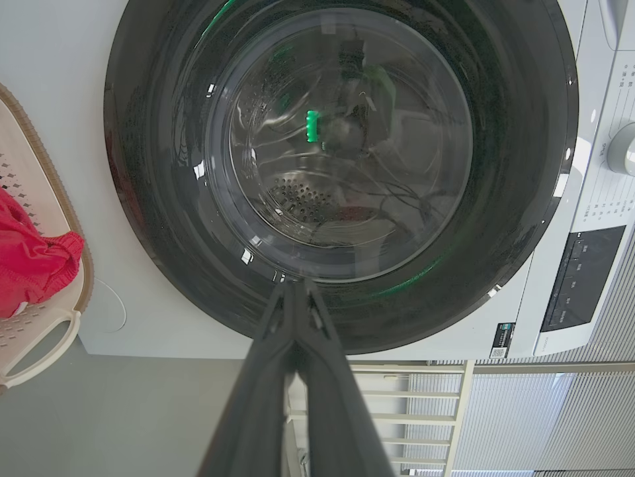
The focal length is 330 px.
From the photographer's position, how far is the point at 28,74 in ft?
1.028

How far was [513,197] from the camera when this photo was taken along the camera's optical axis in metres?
0.316

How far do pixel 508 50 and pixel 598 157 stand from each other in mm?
152

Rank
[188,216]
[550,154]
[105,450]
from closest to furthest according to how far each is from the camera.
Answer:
1. [550,154]
2. [188,216]
3. [105,450]

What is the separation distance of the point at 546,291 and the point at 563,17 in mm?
293

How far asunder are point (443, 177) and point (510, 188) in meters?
0.063

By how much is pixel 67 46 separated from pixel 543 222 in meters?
0.498

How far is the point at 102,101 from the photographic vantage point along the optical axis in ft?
1.054

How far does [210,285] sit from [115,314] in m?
0.198

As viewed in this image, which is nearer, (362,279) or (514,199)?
(514,199)

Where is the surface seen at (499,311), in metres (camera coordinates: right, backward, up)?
(0.227, -0.412, -0.092)

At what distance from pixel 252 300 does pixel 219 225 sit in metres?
0.098

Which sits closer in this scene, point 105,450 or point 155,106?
point 155,106

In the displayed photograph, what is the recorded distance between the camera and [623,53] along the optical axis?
0.277m

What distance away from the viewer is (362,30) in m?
0.299

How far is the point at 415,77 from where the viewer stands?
1.018 feet

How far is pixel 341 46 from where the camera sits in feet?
1.021

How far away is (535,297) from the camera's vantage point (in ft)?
1.316

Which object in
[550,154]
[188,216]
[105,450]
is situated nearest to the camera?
[550,154]

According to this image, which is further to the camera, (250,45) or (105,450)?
(105,450)

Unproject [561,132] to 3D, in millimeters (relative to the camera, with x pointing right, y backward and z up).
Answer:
(213, -280, 92)

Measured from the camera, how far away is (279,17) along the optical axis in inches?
11.33

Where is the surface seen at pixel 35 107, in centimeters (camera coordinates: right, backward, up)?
(-30.9, -32.8, 14.4)
